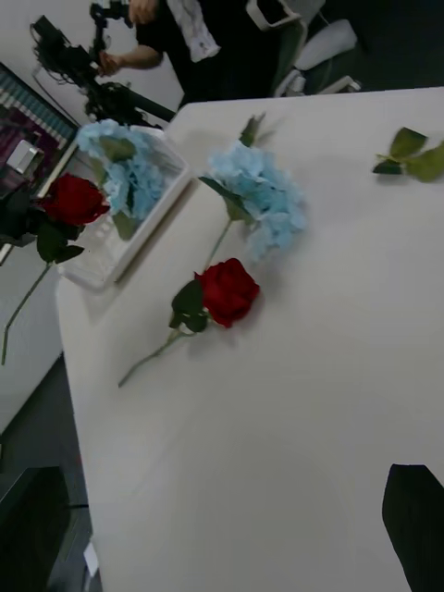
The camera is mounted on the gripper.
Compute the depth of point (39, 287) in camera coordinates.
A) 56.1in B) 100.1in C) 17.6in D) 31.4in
B
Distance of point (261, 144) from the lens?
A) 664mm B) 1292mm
A
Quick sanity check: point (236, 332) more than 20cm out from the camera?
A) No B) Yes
B
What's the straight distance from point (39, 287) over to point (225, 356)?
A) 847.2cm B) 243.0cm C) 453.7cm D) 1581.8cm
B
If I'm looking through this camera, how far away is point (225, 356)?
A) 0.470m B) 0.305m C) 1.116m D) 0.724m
A
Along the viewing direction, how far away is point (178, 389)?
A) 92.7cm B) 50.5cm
B
